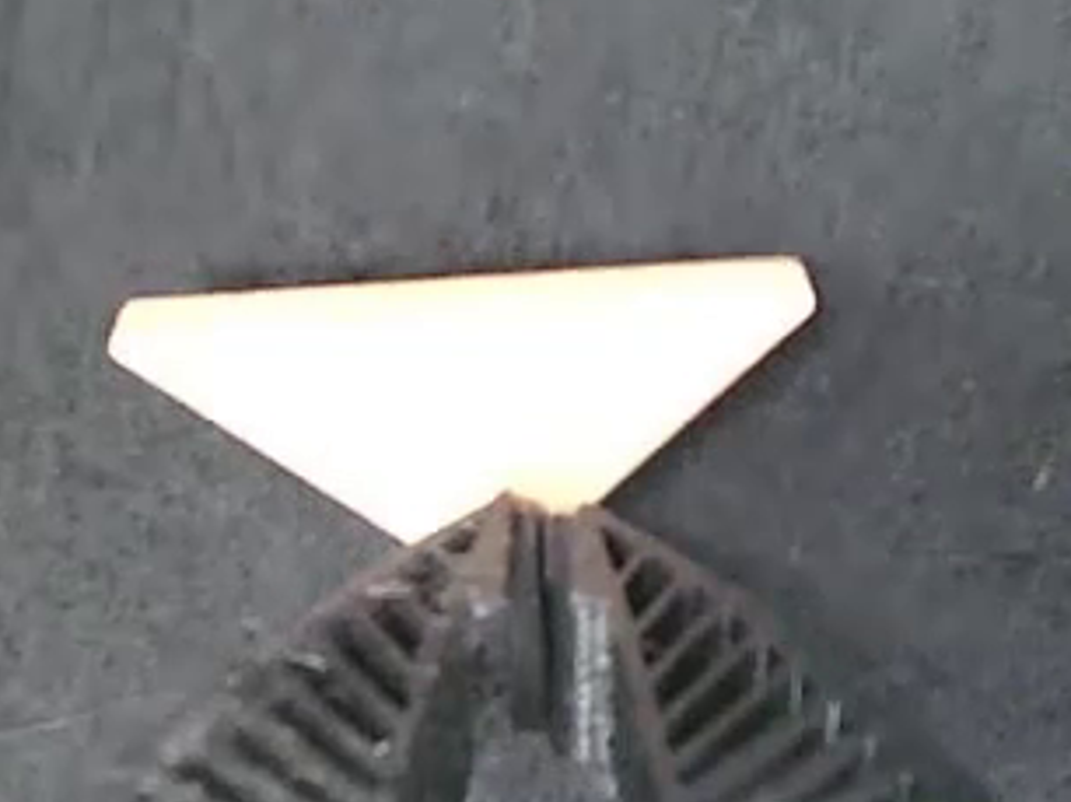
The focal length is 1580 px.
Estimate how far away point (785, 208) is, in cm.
11.3
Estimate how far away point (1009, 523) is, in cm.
12.2
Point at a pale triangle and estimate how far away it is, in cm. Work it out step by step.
Location: (470, 362)
Opposite edges: (460, 274), (476, 504)
Size in the image = sqrt((476 - 460)**2 + (504 - 274)**2) = 231 px
Actual size ~ 1.8 cm
Depth = focal length * actual size / size in the image = 1580 * 1.8 / 231 = 12.3 cm
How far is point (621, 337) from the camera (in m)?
0.113
